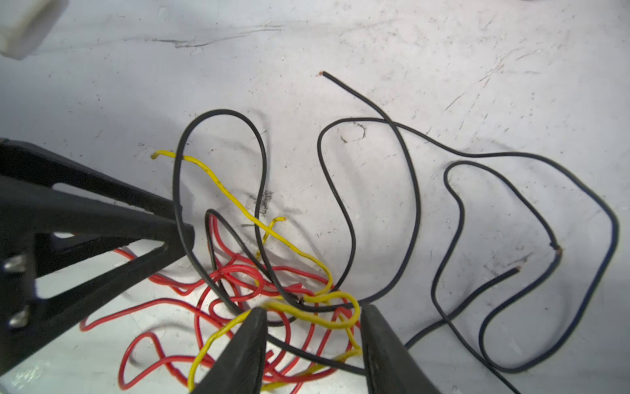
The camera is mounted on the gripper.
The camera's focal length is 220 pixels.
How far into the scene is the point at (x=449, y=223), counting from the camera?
approximately 158 mm
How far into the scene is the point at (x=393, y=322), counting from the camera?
approximately 148 mm
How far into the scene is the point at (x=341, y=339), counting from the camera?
approximately 147 mm
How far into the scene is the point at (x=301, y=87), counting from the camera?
approximately 181 mm
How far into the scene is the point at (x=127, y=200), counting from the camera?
approximately 131 mm
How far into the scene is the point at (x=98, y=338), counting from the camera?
approximately 153 mm
